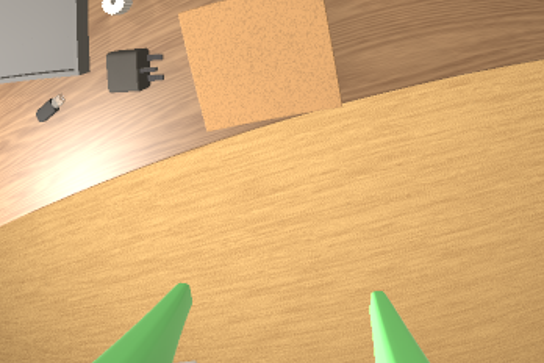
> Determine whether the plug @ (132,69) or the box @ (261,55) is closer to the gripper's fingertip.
The box is the closer one.
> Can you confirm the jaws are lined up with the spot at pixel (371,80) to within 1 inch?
No.
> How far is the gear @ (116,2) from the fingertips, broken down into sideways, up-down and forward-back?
You'd move 7.7 inches left, 4.5 inches up and 11.8 inches forward.
